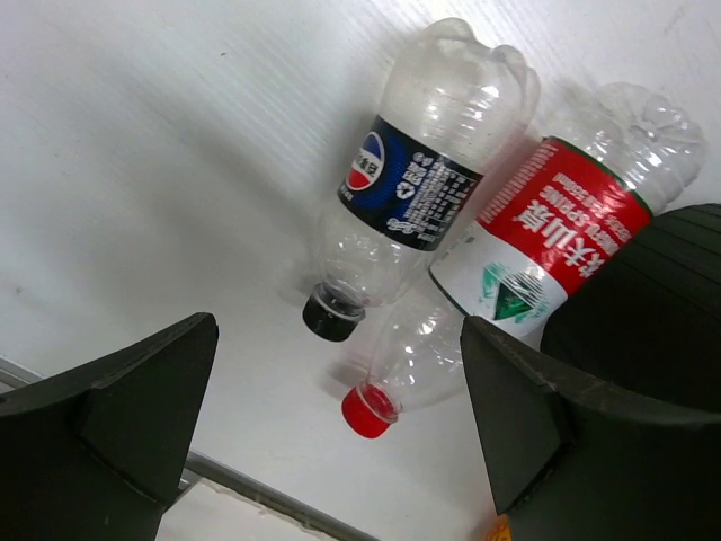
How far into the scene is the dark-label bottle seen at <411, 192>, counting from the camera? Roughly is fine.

18 cm.

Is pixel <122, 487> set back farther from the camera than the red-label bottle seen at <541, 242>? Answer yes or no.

No.

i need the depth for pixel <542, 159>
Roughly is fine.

21 cm.

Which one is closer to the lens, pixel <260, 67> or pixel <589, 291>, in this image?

Pixel <260, 67>.

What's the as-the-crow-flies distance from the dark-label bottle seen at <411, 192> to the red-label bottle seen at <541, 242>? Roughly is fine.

7 cm.

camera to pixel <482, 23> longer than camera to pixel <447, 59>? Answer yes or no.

Yes.

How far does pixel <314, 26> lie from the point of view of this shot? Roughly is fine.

20 cm.

